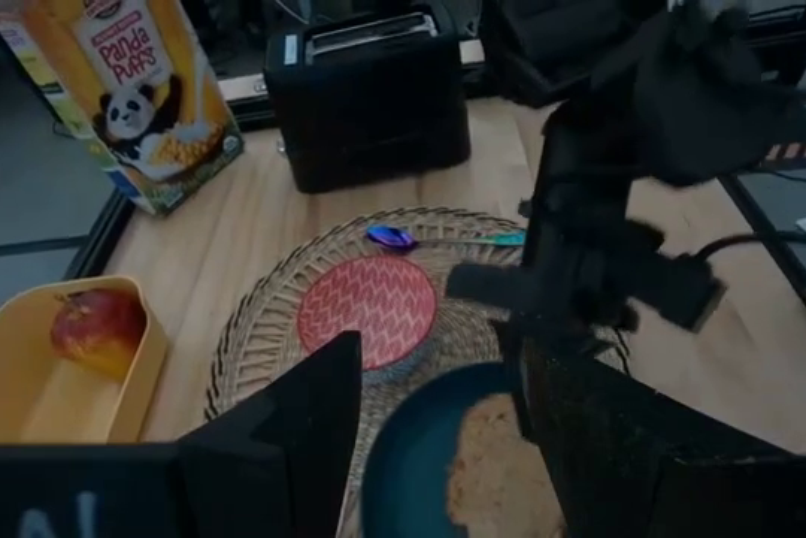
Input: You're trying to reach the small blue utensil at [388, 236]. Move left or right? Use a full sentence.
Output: With the gripper as reference, the small blue utensil at [388, 236] sits to the left.
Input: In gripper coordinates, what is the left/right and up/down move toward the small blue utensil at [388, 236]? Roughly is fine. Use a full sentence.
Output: In the gripper's frame, pointing the fingers straight at the small blue utensil at [388, 236] calls for a shift of 0.03 metres left and 0.09 metres down.
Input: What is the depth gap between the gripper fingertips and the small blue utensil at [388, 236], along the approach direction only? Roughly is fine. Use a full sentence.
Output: The remaining forward travel before the fingers are even with the small blue utensil at [388, 236] is 0.41 metres.
